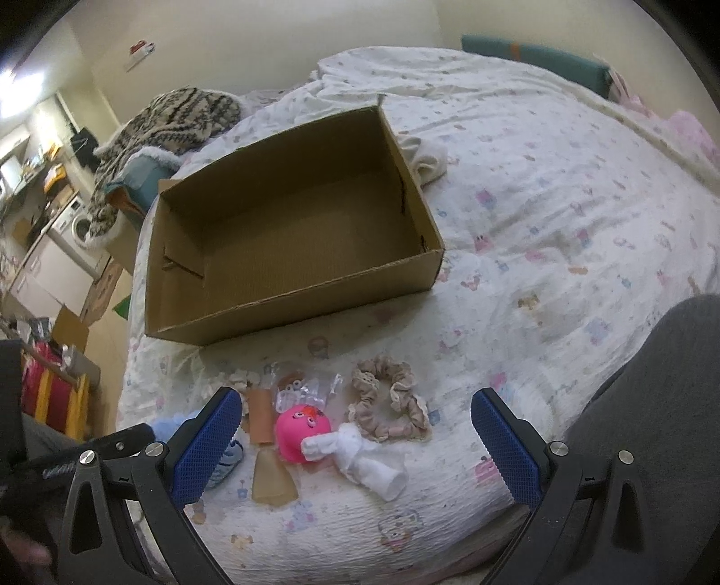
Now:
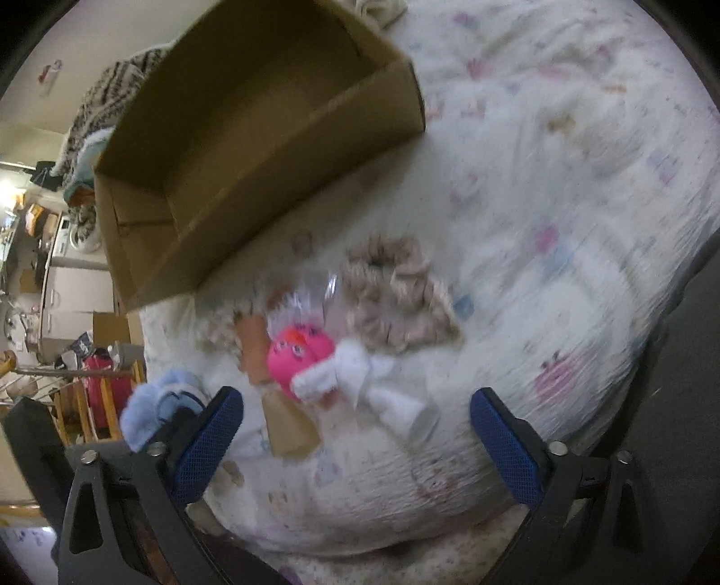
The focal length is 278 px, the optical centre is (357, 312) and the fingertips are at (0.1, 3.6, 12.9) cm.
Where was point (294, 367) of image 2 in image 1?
[306, 432]
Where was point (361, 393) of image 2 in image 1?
[354, 459]
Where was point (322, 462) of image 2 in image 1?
[297, 512]
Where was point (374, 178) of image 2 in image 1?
[388, 317]
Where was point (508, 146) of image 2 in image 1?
[487, 314]
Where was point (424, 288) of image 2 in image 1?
[410, 400]
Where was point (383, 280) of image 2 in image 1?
[379, 390]
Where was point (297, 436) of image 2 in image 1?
[280, 488]
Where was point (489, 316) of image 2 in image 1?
[450, 425]
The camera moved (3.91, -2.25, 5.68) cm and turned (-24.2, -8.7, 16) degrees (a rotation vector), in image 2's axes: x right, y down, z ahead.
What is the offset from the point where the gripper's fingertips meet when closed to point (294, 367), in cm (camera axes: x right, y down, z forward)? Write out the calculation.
In image 1: (306, 432)
Lens distortion: small
Corrected for the turn = (306, 432) rotated by (24.2, 8.7, -16) degrees = (367, 311)
Shift in x = 367 − 294 = 73 px
Pixels from centre = 367 − 357 = 10 px
Depth = (focal length × move right − pixels from centre × move ahead) ÷ shift = (278 × 3.91 − 10 × 5.68) ÷ 73 = (1086.98 − 56.8) ÷ 73 = 1030.18 ÷ 73 = 14.1 cm
Right of the camera ≈ -3.3 cm
Down from the camera ≈ 2.9 cm
Offset = (right, down, depth) − fingertips = (-3.3, 2.9, 14.1) − (0.1, 3.6, 12.9) = (-3.4, -0.7, 1.2) cm
Between the fingers? maybe
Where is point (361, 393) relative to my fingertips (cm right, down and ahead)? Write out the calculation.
In image 1: (354, 459)
Lens distortion: too large to triangulate
Depth by eye ≈ 12.9 cm
Right of the camera = (x − centre x) × depth ÷ focal length = (361 − 357) × 12.9 ÷ 278 = 0.2 cm
Down from the camera = (y − centre y) × depth ÷ focal length = (393 − 312) × 12.9 ÷ 278 = 3.8 cm
Offset = (right, down, depth) − fingertips = (0.2, 3.8, 12.9) − (0.1, 3.6, 12.9) = (0.1, 0.2, 0.0) cm
Between the fingers? yes
